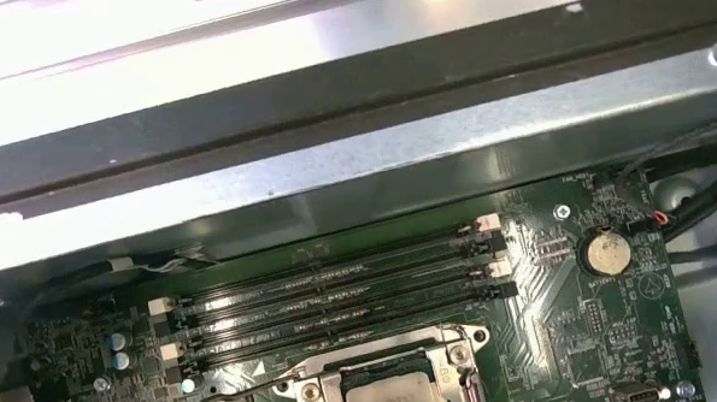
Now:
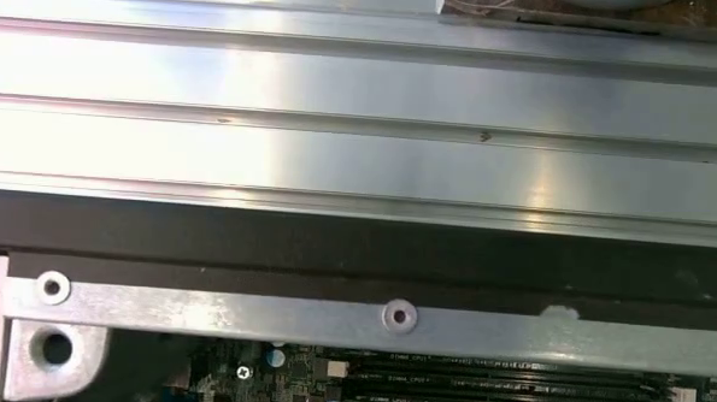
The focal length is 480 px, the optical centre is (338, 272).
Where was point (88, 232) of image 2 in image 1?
out of view
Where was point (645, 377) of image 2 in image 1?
[469, 264]
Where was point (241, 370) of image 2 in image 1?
[98, 382]
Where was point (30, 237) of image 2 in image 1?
out of view
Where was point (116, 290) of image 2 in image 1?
out of view
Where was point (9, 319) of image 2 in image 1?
out of view
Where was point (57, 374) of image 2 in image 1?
out of view
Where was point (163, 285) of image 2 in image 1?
out of view
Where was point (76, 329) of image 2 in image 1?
out of view
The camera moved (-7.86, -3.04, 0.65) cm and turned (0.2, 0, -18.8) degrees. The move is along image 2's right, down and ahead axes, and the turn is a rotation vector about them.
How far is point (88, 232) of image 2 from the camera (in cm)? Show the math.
Same point in image 1: out of view, so can't triangulate
Depth ≈ 6.7 cm
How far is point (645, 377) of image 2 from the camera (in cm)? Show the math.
Same point in image 1: (469, 264)
Lens distortion: small
Corrected for the turn = (469, 264) rotated by (-0.2, 0, 18.8) degrees = (464, 308)
Disparity in x = 464 - 645 = -181 px
Pixels from centre = 464 - 338 = 126 px
Depth = (focal length · move right - pixels from centre · move ahead) / disparity = (480 · (-7.86) - 126 · 0.65) / (-181) = (-3772.8 - 81.9) / (-181) = -3854.7 / (-181) = 21.3 cm
